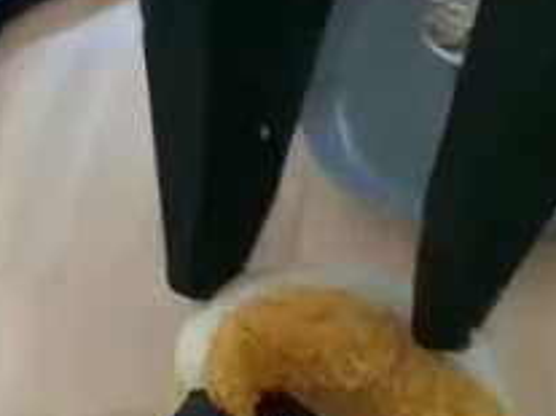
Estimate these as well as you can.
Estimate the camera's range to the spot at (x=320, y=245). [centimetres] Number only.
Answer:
32.5
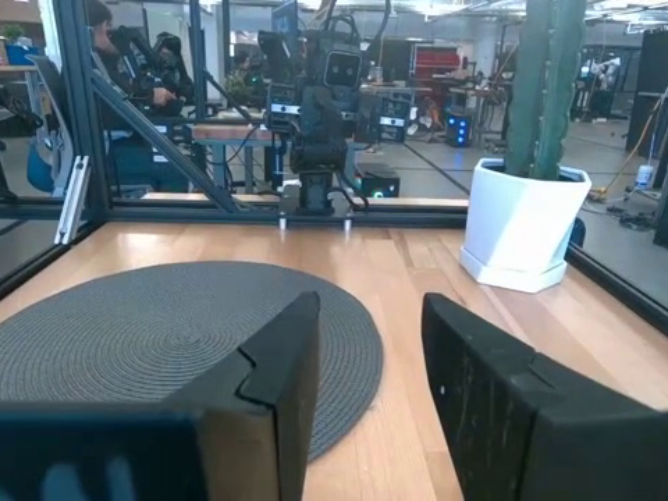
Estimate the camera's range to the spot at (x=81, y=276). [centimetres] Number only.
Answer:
55.3
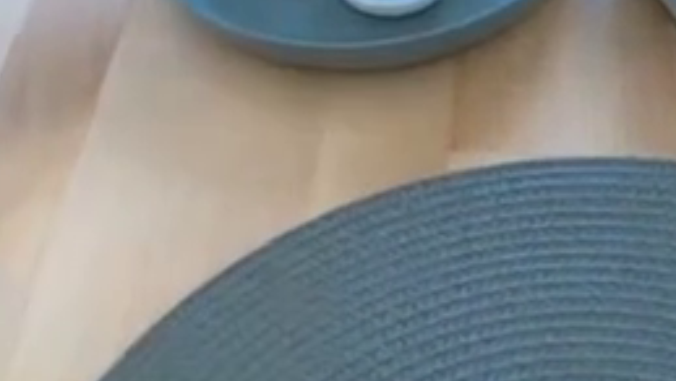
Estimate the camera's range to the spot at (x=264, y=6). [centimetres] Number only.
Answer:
36.4
